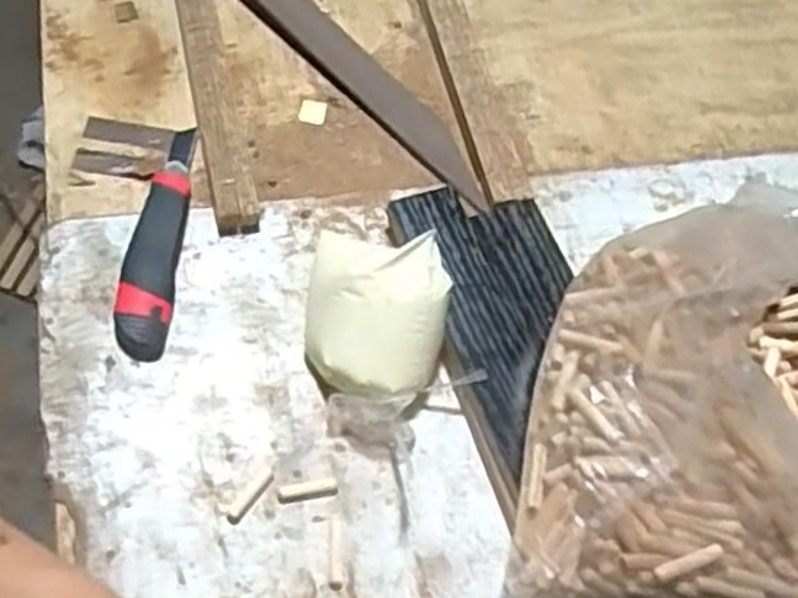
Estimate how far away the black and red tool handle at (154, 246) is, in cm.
67.2
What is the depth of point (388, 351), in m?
0.584
